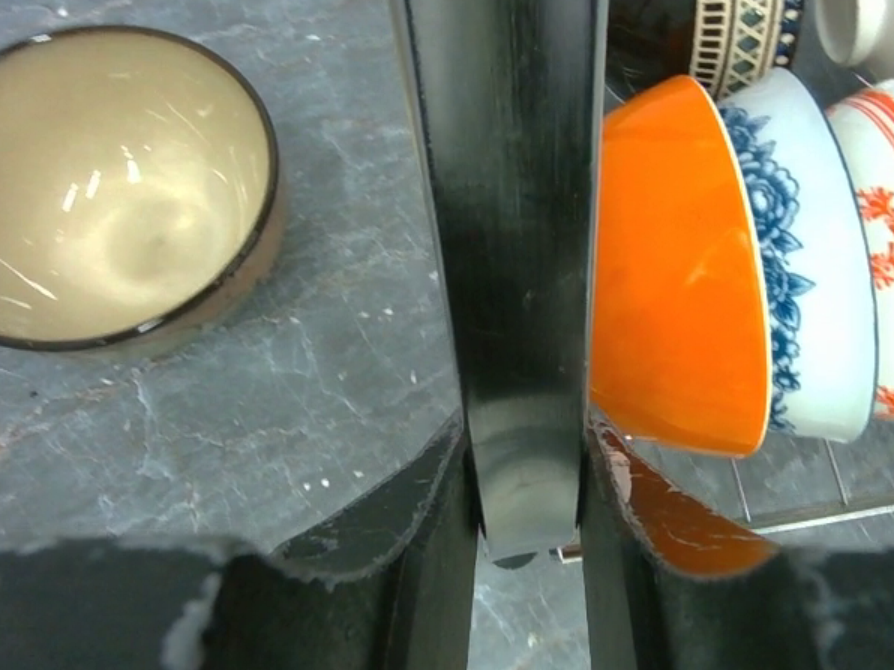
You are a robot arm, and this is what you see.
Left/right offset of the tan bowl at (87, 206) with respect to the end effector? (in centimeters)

18.5 cm to the left.

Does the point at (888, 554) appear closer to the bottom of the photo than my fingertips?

Yes.

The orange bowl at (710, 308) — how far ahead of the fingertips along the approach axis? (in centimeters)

2.1 cm.

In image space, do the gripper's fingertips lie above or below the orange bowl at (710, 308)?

Below.

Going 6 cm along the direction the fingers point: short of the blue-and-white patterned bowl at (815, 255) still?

No.

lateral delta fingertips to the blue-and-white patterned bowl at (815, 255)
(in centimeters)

6.8 cm to the right.

